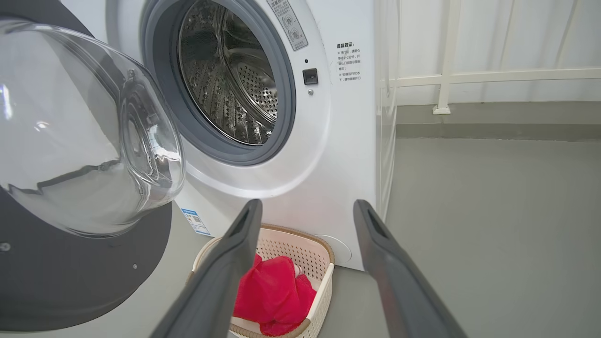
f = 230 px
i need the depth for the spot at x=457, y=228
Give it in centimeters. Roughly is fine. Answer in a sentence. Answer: In camera coordinates, the spot at x=457, y=228 has a depth of 66 centimeters.
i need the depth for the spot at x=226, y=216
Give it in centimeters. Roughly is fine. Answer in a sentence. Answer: In camera coordinates, the spot at x=226, y=216 has a depth of 65 centimeters.
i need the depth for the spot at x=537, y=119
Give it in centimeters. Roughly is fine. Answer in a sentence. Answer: In camera coordinates, the spot at x=537, y=119 has a depth of 93 centimeters.
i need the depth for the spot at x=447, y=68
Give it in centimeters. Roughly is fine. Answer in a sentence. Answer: In camera coordinates, the spot at x=447, y=68 has a depth of 104 centimeters.
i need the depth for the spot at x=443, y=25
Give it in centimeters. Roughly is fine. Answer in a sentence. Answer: In camera coordinates, the spot at x=443, y=25 has a depth of 100 centimeters.
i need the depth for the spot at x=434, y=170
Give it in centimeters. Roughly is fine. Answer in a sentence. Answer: In camera coordinates, the spot at x=434, y=170 has a depth of 90 centimeters.
